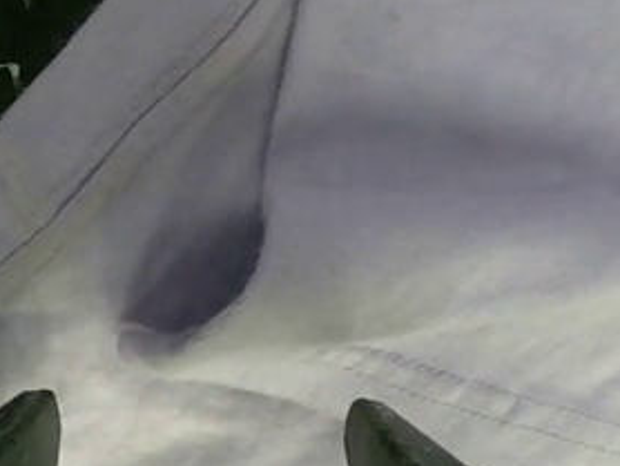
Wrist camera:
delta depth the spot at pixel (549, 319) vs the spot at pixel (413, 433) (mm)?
51
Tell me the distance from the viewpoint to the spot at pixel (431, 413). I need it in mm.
187
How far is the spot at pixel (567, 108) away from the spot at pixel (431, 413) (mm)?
68
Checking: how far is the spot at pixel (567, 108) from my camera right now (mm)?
167
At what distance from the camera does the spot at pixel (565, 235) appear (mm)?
168
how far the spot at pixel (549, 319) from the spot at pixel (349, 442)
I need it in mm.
47
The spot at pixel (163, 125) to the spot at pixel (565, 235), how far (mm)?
77
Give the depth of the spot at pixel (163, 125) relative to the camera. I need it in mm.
146
